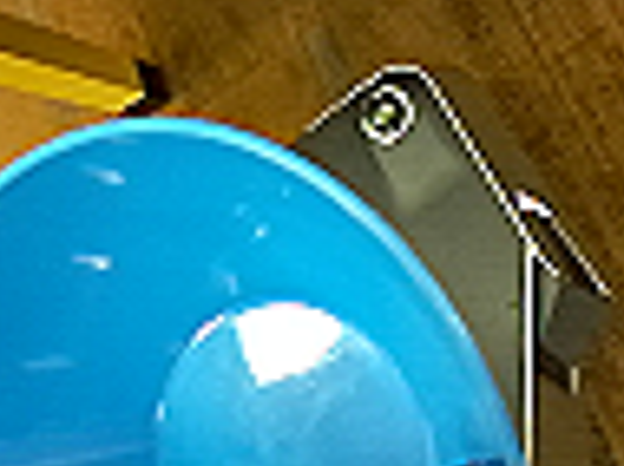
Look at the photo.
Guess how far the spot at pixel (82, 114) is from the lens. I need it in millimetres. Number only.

1341

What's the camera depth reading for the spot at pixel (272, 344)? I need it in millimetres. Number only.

191

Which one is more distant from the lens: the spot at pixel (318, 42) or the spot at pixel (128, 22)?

spot at pixel (128, 22)

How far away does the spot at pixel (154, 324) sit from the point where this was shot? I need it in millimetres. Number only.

195

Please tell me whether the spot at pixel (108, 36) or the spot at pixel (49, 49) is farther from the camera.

spot at pixel (108, 36)

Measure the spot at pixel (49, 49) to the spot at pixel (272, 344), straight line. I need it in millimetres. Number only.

939

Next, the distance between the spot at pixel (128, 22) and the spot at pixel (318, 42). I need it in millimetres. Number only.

469

